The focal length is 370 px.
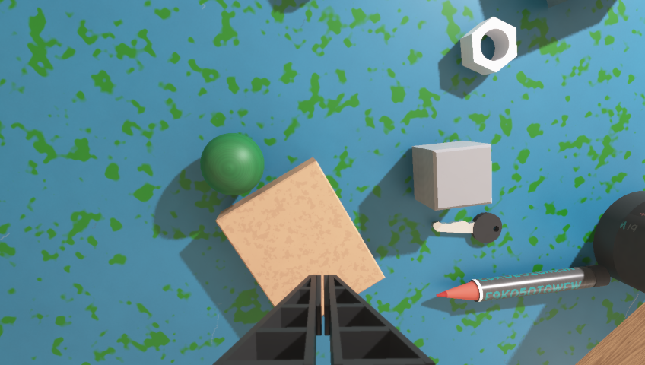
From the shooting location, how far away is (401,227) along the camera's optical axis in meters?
0.230

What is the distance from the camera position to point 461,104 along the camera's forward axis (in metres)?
0.221

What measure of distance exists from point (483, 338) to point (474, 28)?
0.200m

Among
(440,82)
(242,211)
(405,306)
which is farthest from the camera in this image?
(405,306)

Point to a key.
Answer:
[474, 227]

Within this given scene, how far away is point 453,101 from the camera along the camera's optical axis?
22.0 centimetres

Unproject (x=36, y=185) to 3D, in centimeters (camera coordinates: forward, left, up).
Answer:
(20.0, 15.5, -0.1)

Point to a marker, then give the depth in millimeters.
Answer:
(530, 284), 233 millimeters

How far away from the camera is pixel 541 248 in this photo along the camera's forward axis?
244 mm

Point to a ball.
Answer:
[232,163]

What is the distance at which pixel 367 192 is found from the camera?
0.732ft

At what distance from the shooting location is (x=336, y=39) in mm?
206

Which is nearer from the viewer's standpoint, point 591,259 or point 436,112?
point 436,112

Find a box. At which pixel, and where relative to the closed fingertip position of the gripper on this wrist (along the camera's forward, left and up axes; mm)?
(298, 235), offset (46, 13, 16)

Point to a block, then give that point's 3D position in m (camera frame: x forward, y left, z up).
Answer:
(452,174), at (0.193, -0.068, 0.004)

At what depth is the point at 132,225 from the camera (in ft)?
0.688

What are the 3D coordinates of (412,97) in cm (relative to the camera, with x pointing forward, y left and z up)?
(21.7, -5.3, 5.0)

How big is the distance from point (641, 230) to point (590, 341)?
0.313 feet

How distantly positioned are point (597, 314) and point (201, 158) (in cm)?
28.4

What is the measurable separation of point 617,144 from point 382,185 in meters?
0.157

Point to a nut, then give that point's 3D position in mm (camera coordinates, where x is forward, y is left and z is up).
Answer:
(501, 44), at (211, -103, 79)

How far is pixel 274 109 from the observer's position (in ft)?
0.684

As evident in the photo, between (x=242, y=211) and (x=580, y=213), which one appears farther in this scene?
(x=580, y=213)
